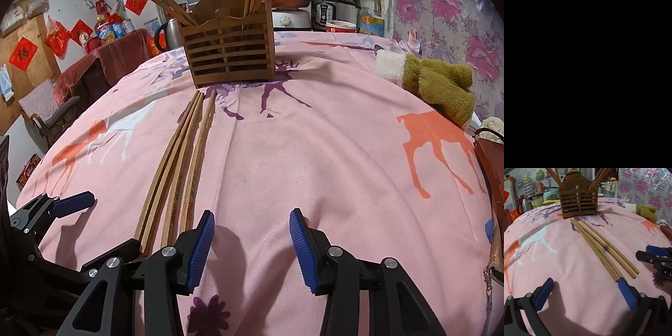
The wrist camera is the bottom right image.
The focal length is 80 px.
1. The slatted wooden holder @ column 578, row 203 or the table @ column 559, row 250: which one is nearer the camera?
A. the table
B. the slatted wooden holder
A.
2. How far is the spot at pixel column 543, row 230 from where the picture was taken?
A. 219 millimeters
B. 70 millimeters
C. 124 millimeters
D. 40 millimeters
A.
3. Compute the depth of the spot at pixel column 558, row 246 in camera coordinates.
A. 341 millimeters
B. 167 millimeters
B.
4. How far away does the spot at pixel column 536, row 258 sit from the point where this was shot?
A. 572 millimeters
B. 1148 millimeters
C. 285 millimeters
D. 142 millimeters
D.
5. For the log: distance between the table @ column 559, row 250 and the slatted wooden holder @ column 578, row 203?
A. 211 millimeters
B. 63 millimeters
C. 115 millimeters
A.
